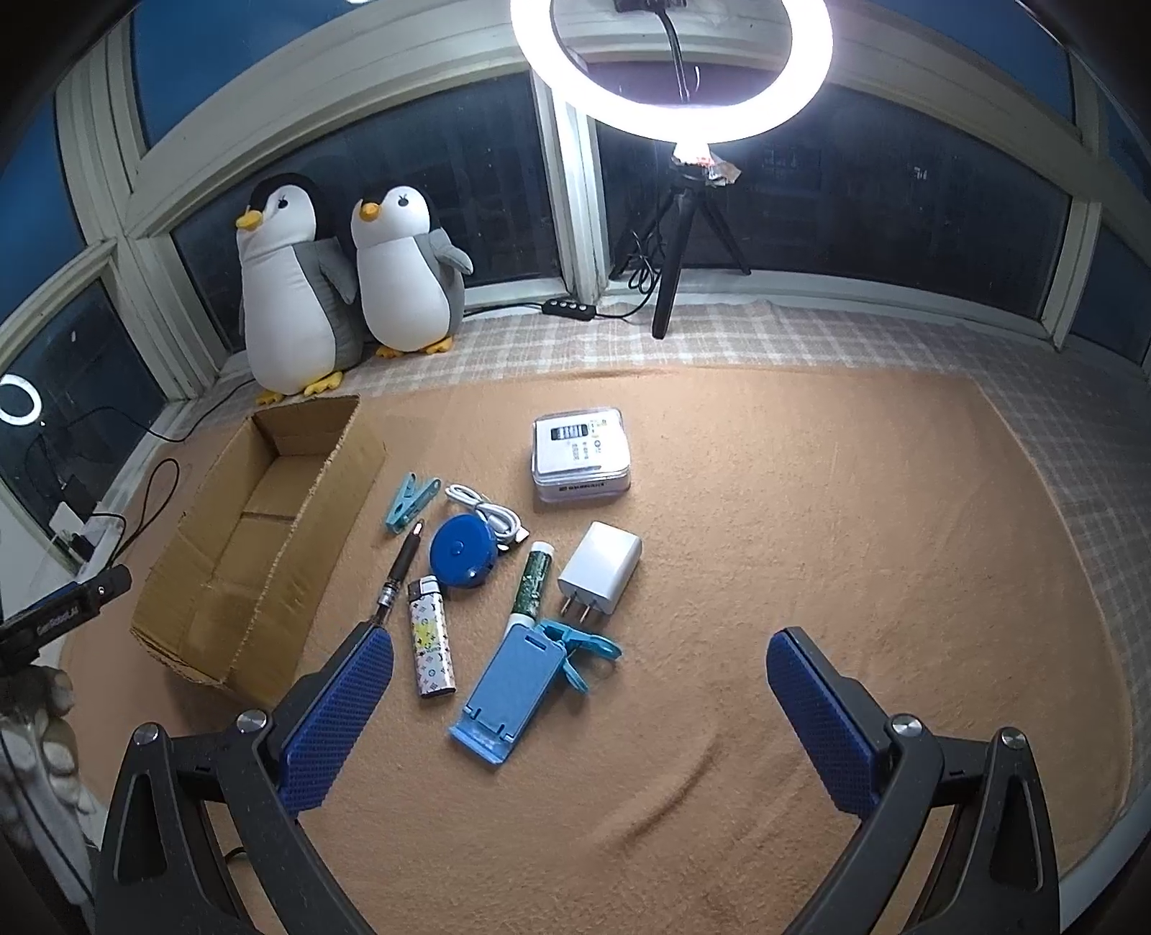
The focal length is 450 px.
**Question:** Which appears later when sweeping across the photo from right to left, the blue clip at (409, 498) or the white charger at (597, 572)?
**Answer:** the blue clip

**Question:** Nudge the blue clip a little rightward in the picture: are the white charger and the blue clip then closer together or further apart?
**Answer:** closer together

